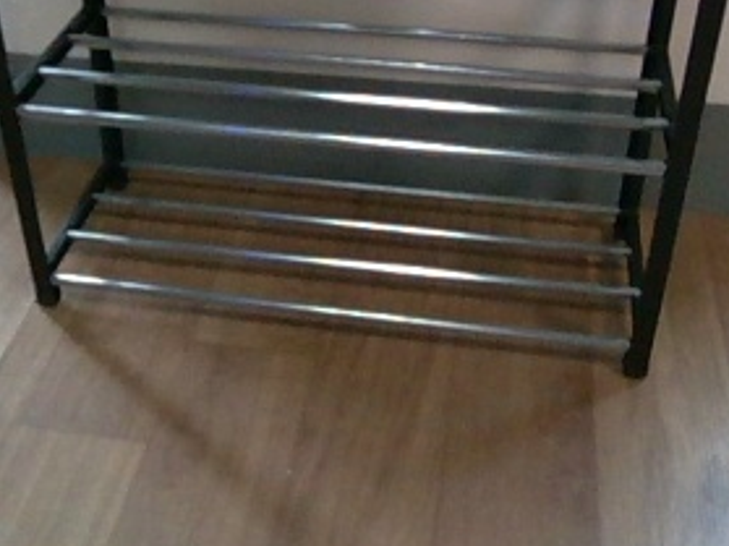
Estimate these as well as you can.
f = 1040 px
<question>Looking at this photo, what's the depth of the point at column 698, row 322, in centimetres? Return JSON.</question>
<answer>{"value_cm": 87.4}</answer>
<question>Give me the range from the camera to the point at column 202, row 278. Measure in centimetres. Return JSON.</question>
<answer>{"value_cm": 90.8}</answer>
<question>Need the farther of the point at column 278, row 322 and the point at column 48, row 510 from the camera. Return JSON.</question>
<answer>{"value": "point at column 278, row 322"}</answer>
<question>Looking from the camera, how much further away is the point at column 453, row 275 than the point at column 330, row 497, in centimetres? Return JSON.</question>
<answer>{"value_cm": 15.1}</answer>
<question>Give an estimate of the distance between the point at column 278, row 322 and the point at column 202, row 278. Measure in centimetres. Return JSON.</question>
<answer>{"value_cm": 8.3}</answer>
